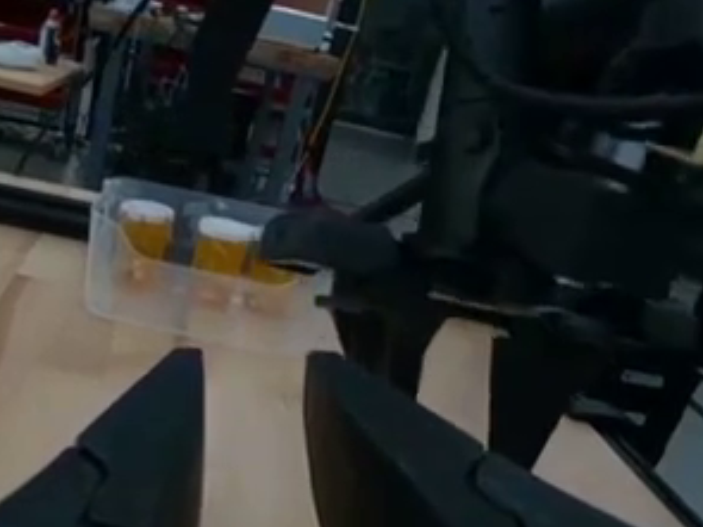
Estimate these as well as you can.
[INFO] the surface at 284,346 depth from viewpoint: 61.2cm
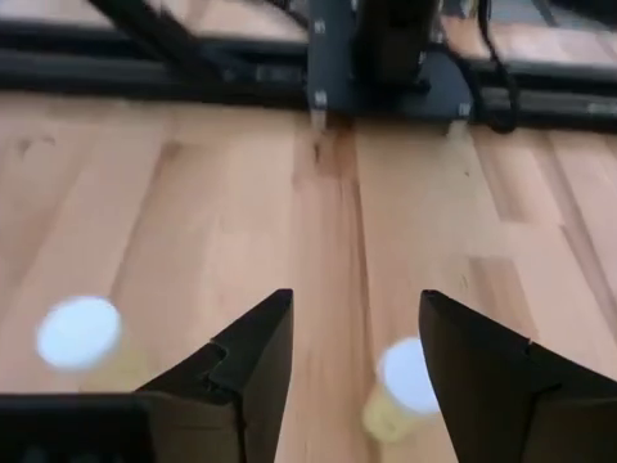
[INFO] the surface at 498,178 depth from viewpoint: 30.8cm
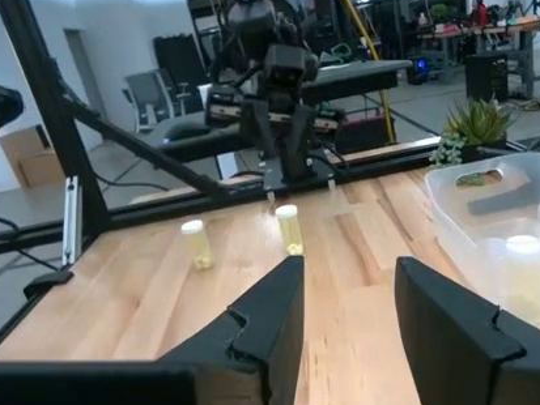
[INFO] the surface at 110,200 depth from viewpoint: 88.9cm
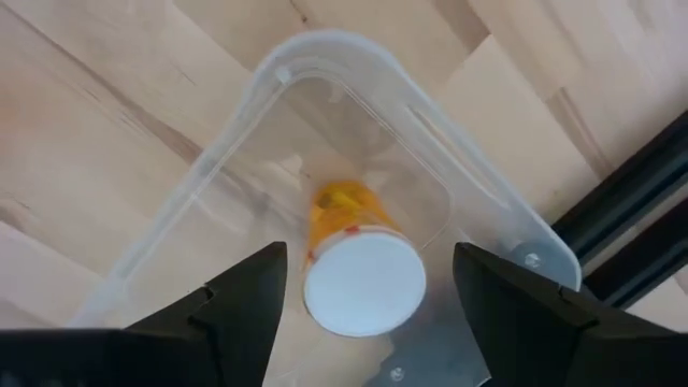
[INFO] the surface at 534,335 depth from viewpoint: 7.0cm
